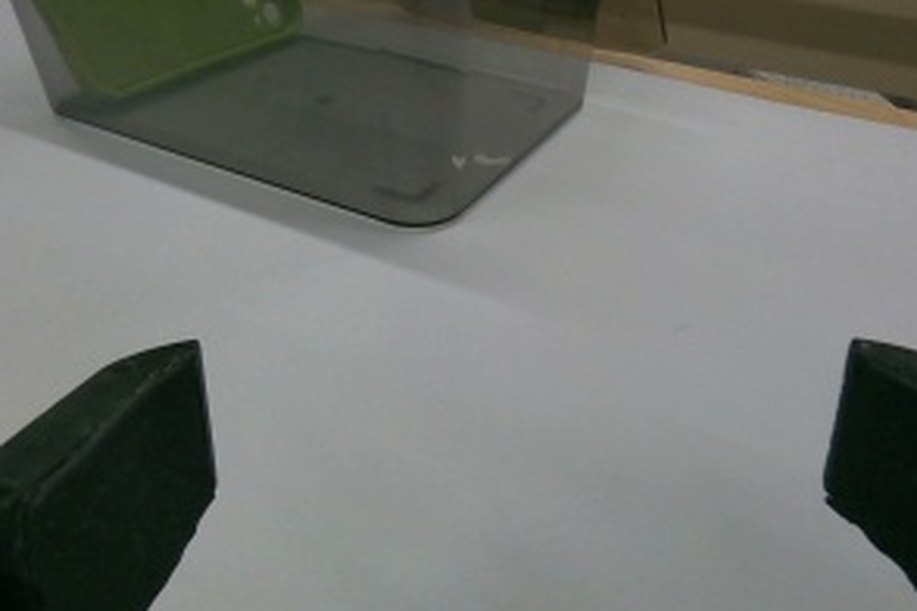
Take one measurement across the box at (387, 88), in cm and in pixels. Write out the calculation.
Physical size ≈ 25.4 cm
Edge pixels: (45, 88), (584, 88)
Apparent size = 584 - 45 = 539 px
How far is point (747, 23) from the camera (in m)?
1.272
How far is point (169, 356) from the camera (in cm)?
8.3
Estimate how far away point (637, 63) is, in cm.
40.9
